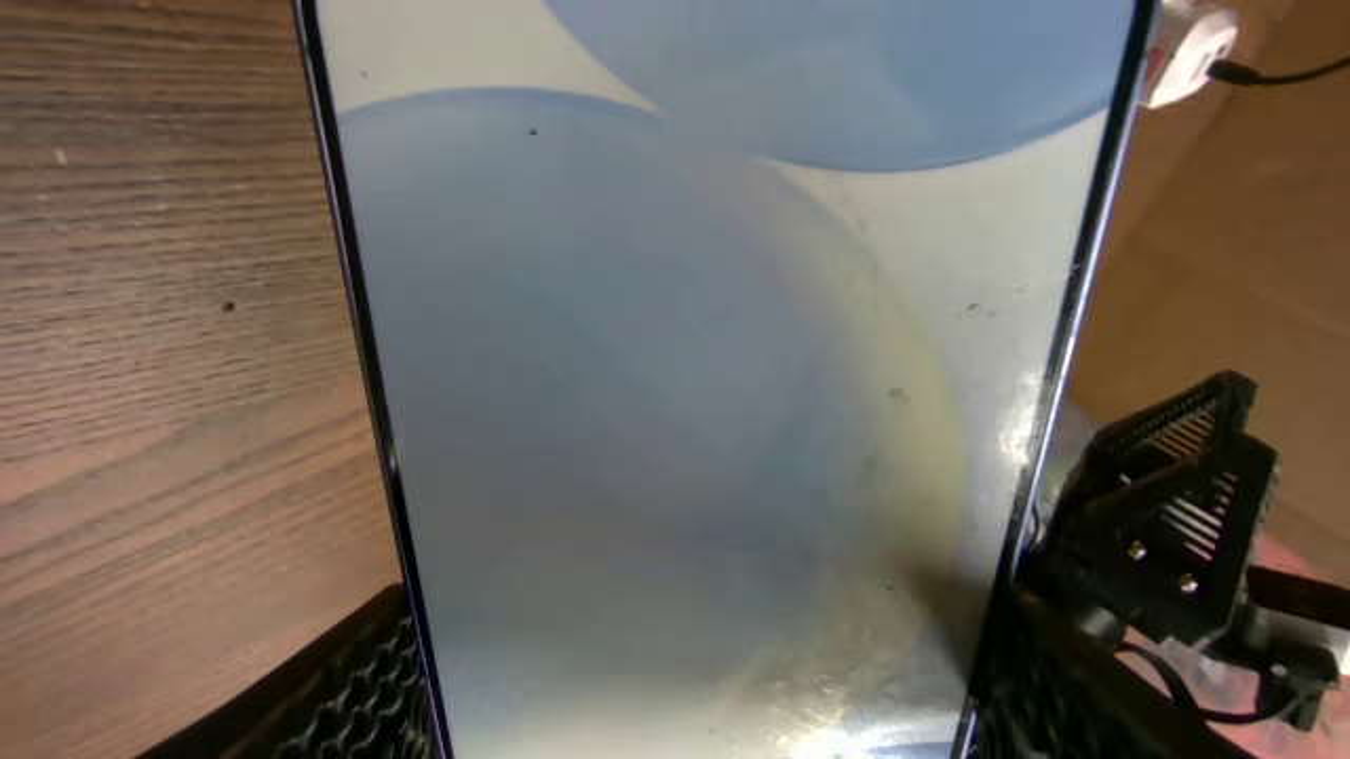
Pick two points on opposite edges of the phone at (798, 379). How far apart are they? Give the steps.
Actual size ≈ 7.5 cm
Opposite edges: (365, 379), (1064, 379)
Apparent size = 1064 - 365 = 699 px
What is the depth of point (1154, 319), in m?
0.783
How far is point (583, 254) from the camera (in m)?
0.069
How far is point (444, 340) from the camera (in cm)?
7.2
